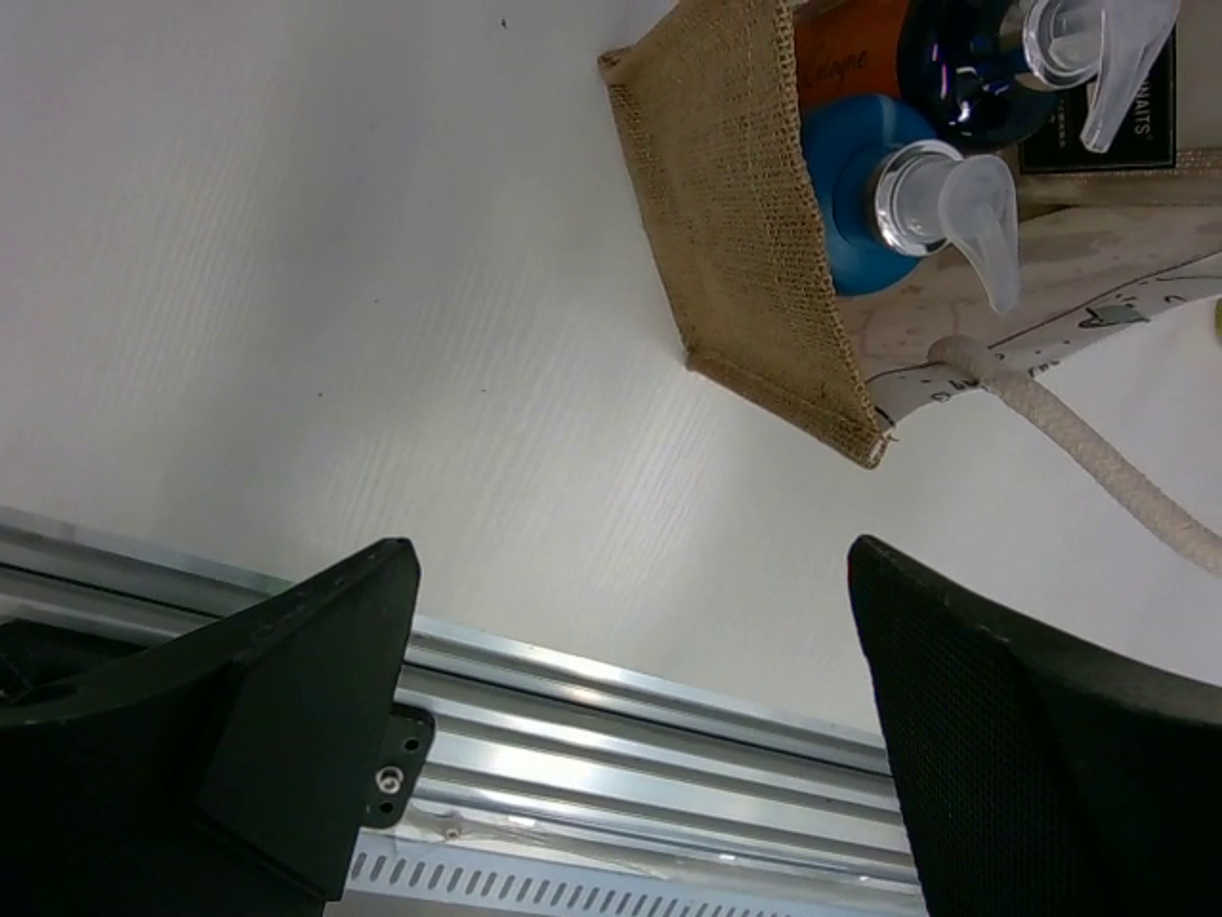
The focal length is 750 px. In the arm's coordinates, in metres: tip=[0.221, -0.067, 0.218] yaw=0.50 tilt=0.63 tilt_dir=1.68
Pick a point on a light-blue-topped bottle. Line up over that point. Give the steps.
Light-blue-topped bottle: pixel (902, 195)
Spot straight below the gripper: (509, 375)
Offset right in the image ≈ 0.082 m
Offset up in the image ≈ 0.070 m
Image right, in the arm's axes = (cos(yaw), sin(yaw)) = (cos(0.50), sin(0.50)) = (0.878, 0.479)
Image up, in the arm's axes = (-sin(yaw), cos(yaw)) = (-0.479, 0.878)
Move = offset right × image right + offset up × image up = 0.082 × (0.878, 0.479) + 0.070 × (-0.479, 0.878) = (0.038, 0.101) m
Target = tip + move = (0.221, -0.067) + (0.038, 0.101) = (0.259, 0.034) m
Length of the move = √(0.038² + 0.101²) = 0.108 m
Lined up already (within 0.02 m)? 0.108 ≥ 0.02, so no
